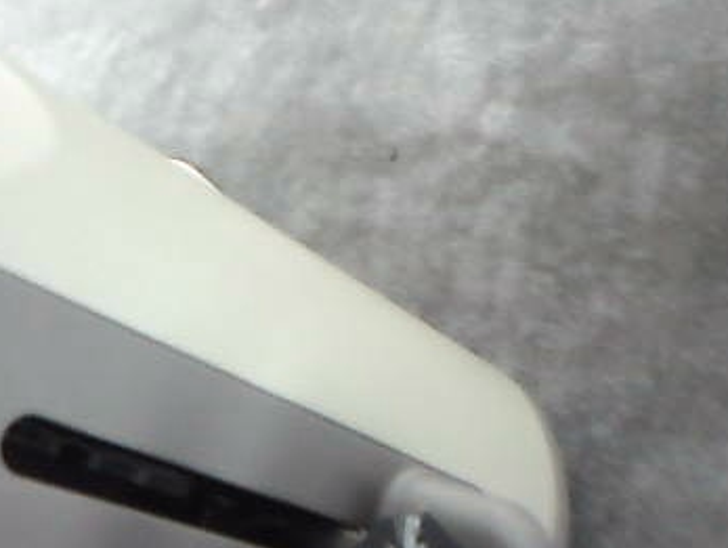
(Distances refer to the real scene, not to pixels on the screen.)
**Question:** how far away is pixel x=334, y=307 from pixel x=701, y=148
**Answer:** 122 mm

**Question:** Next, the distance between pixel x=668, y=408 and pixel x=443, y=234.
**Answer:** 93 mm

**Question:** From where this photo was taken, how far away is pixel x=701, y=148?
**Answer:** 229 mm

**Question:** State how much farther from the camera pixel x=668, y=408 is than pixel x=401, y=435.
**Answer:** 53 mm

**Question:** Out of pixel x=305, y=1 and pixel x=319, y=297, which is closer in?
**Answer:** pixel x=319, y=297

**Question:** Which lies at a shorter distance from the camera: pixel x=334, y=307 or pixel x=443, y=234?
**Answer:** pixel x=334, y=307

